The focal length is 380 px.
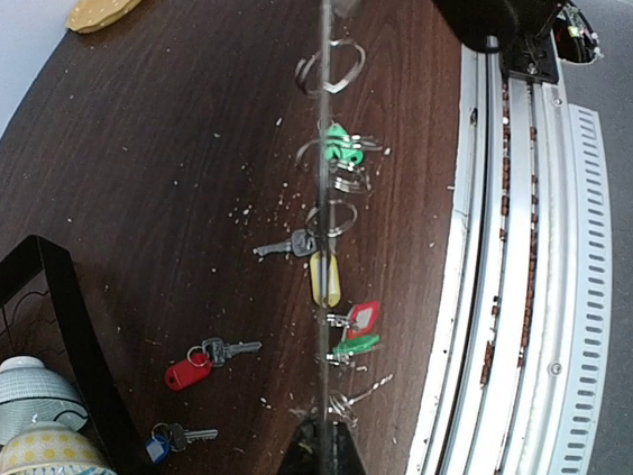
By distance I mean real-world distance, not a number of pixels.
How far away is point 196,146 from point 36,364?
0.899ft

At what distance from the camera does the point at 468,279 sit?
297 millimetres

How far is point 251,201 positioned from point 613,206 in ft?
1.17

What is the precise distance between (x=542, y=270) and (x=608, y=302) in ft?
0.24

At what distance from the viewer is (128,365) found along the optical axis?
0.31 m

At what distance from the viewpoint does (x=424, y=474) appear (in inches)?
9.76

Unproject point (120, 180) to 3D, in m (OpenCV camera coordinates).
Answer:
(-0.223, -0.066, 0.388)

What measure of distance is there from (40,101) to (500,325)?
70.8 cm

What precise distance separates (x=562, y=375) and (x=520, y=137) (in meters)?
0.23

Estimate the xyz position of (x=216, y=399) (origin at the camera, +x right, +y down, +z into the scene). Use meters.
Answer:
(-0.085, 0.136, 0.292)

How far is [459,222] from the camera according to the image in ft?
1.03

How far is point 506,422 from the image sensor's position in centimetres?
25.0

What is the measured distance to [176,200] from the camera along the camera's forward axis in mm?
365

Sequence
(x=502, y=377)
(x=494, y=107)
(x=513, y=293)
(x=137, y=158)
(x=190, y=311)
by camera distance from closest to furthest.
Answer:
(x=502, y=377) < (x=513, y=293) < (x=190, y=311) < (x=494, y=107) < (x=137, y=158)

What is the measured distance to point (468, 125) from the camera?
0.35 m

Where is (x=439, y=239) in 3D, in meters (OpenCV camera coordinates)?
(0.105, 0.002, 0.311)

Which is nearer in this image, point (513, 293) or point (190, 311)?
point (513, 293)

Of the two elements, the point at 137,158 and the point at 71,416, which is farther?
the point at 137,158

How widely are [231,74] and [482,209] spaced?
0.32 m

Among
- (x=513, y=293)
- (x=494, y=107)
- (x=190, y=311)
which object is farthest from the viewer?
(x=494, y=107)

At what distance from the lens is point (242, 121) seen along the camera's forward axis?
0.39m

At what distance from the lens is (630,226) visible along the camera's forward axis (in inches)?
11.02
